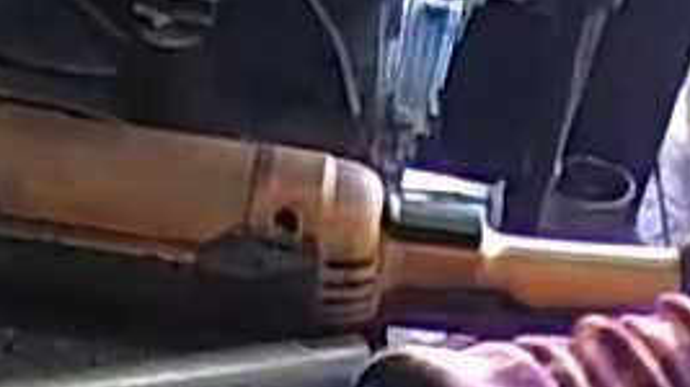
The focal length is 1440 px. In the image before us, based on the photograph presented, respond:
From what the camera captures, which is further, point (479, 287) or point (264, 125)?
point (264, 125)

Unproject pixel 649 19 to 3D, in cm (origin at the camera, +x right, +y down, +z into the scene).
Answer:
(30.4, -17.5, 149.3)

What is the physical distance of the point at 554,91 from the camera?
1.51 m

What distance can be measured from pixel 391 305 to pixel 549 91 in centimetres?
102.5

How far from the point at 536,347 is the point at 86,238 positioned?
0.725 feet

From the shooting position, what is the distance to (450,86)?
1.53 m

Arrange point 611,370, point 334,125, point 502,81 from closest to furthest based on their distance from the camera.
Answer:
point 611,370, point 334,125, point 502,81

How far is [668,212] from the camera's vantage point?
2.02m

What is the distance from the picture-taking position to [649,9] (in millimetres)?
1480

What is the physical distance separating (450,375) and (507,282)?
0.23 m

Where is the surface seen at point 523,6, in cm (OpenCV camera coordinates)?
(17.8, -18.8, 148.3)

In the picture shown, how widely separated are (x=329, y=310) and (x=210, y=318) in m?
0.04

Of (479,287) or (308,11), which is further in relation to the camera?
(308,11)

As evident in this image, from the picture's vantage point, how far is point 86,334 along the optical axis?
529mm

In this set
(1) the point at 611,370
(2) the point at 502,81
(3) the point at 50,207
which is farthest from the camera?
(2) the point at 502,81

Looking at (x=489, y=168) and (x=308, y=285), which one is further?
(x=489, y=168)

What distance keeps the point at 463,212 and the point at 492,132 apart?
9.4cm

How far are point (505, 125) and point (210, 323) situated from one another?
1.05m

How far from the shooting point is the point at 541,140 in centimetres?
154.7

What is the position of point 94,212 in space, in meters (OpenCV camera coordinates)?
(-0.088, 0.007, 0.501)

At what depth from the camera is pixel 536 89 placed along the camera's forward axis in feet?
5.05

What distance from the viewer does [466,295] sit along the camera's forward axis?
1.738ft

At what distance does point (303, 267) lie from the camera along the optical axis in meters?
0.51
